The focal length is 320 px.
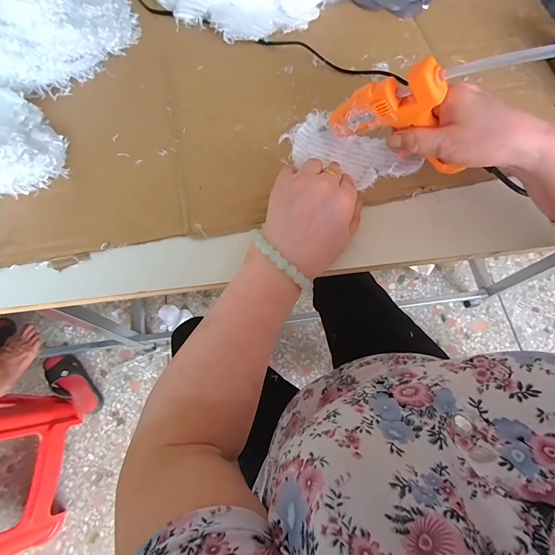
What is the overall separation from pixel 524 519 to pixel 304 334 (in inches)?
38.10

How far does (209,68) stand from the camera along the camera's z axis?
16.05 inches

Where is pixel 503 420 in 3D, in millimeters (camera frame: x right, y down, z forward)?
(143, 91, 204)

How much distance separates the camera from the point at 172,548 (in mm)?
159

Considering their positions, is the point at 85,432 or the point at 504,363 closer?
the point at 504,363

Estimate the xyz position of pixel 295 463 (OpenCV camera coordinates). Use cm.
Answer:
(1.1, 10.7, 18.6)

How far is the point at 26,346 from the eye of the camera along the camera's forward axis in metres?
0.945

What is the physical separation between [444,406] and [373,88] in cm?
27.2

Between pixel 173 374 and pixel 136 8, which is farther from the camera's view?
pixel 136 8

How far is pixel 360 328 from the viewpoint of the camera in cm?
51.9

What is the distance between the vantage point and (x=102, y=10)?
40.1 centimetres

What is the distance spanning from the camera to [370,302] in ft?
1.763

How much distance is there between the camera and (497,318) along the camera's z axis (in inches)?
44.58

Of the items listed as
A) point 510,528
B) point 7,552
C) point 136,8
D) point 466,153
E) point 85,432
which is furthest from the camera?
point 85,432

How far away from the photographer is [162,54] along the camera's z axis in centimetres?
41.8

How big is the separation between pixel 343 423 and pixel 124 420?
1.039 meters

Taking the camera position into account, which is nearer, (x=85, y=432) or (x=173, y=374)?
(x=173, y=374)

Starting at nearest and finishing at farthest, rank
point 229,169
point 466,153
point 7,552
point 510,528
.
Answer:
point 510,528 → point 466,153 → point 229,169 → point 7,552

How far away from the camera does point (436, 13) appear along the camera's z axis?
453 mm

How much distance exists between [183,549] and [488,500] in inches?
6.01

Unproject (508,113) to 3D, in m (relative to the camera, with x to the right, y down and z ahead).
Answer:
(0.190, -0.135, 0.265)

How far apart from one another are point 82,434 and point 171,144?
104.4 cm

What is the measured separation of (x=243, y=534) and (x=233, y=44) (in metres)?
0.512
